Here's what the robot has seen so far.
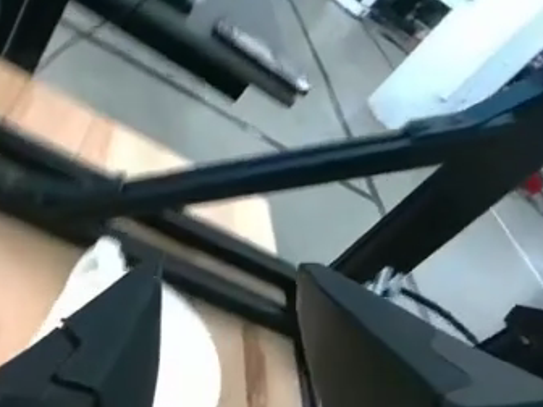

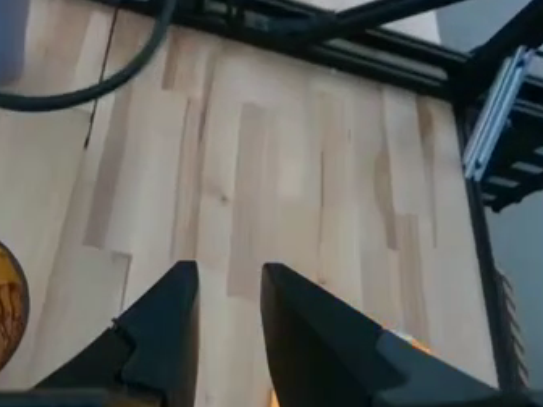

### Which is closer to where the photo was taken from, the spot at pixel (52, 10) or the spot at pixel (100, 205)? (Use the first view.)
The spot at pixel (100, 205)

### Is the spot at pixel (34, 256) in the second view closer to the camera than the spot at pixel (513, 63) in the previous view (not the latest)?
Yes

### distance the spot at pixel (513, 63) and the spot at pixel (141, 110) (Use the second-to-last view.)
248.9cm

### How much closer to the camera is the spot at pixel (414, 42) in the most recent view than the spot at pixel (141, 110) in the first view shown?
147.2cm

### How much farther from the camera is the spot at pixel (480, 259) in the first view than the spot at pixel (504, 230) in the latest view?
158.8cm

